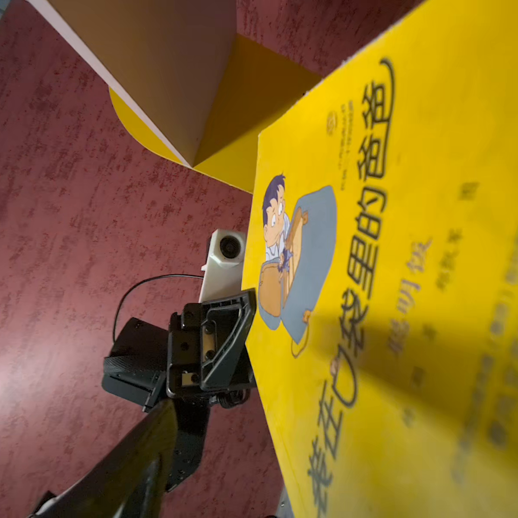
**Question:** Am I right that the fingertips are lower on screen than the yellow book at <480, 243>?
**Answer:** Yes.

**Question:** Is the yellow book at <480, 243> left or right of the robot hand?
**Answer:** Right.

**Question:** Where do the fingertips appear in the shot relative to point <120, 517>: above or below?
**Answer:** Above.

